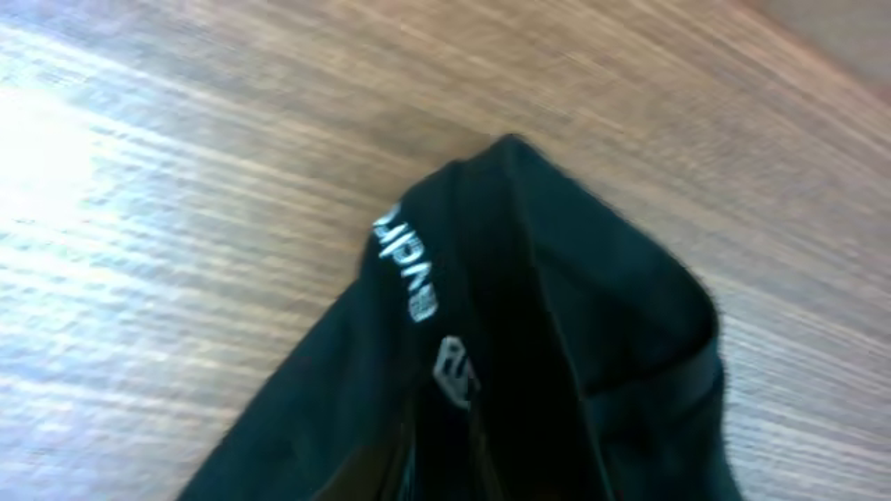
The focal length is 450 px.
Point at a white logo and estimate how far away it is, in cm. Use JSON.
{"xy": [400, 242], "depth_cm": 12.1}
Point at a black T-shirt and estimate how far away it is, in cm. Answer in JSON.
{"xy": [506, 265], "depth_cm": 13.1}
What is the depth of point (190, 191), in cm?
10.7
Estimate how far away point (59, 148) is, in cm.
10.0
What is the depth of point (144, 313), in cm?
10.4
